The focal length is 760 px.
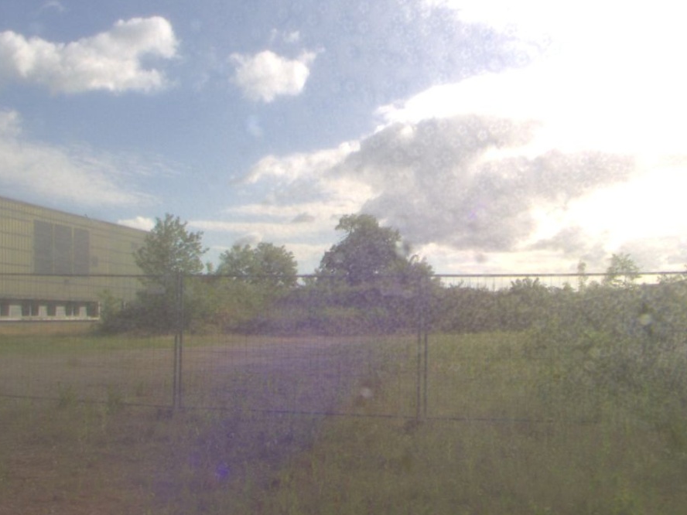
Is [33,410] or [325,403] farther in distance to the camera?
[325,403]

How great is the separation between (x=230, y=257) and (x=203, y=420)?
67.3 meters

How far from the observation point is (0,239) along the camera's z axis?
193 feet

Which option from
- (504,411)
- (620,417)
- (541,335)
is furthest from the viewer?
(541,335)

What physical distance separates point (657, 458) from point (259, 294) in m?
61.4

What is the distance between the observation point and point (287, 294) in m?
69.4

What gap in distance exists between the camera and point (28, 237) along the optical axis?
62.4m

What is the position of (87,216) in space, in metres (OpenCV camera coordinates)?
(-23.89, -3.54, 71.11)

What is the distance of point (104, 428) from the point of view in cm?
881

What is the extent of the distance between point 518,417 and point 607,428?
5.89ft

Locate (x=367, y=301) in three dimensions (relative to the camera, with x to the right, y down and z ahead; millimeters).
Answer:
(1999, 3690, 65241)

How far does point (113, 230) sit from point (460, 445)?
71675 mm

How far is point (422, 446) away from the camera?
808 centimetres

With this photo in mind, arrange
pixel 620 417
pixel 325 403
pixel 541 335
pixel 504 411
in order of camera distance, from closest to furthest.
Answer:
pixel 620 417 → pixel 504 411 → pixel 325 403 → pixel 541 335

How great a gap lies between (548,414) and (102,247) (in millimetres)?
69163

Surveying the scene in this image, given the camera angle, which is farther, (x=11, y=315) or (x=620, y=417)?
(x=11, y=315)

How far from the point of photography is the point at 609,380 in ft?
40.5

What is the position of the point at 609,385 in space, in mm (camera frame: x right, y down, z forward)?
(4222, 1960, 11965)

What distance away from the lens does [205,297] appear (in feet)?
166

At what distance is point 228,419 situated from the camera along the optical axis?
1025cm

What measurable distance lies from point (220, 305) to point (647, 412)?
4675cm

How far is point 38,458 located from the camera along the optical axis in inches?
298

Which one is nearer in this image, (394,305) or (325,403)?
(325,403)
